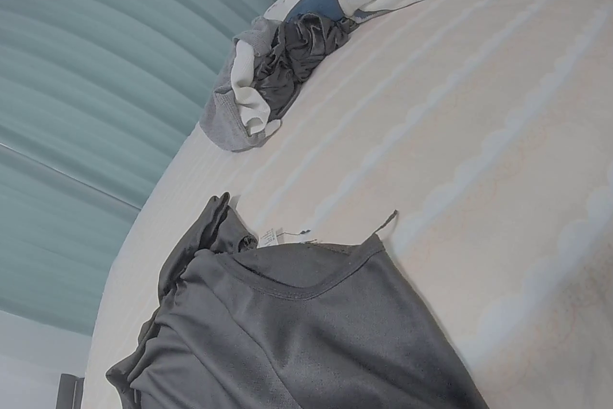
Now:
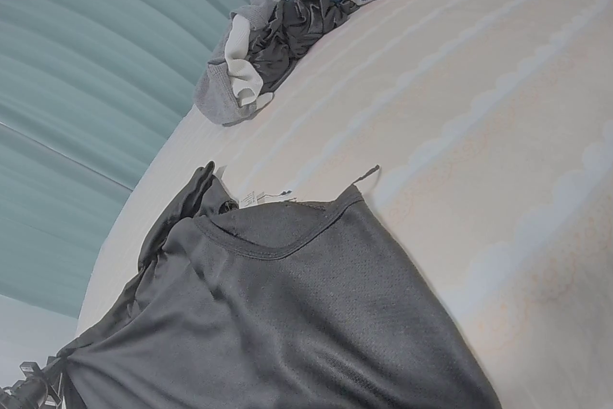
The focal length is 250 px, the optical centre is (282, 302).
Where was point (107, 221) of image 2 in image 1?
[115, 240]
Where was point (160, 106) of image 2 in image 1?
[163, 125]
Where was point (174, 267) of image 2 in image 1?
[194, 296]
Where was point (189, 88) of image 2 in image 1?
[190, 107]
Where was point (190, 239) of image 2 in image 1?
[212, 274]
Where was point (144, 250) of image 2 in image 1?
[163, 278]
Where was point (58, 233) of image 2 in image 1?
[68, 253]
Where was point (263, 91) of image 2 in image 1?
[270, 118]
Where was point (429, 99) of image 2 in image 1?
[440, 139]
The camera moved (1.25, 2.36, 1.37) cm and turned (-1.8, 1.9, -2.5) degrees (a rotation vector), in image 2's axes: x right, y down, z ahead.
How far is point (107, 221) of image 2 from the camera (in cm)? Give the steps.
Match in image 1: (115, 240)
Lens distortion: too large to triangulate
Estimated depth ≈ 157.9 cm
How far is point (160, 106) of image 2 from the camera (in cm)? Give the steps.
Match in image 1: (163, 125)
Lens distortion: too large to triangulate
Estimated depth ≈ 113.2 cm
